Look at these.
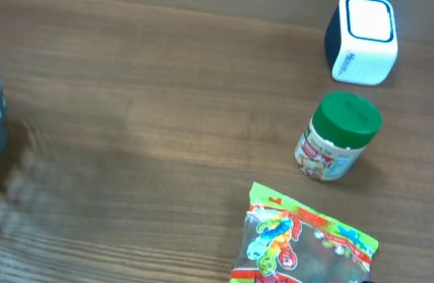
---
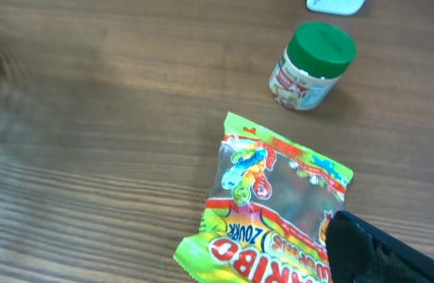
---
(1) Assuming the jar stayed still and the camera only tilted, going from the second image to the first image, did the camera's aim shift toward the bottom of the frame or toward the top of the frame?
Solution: toward the top of the frame
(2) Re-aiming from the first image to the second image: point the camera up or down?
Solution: down
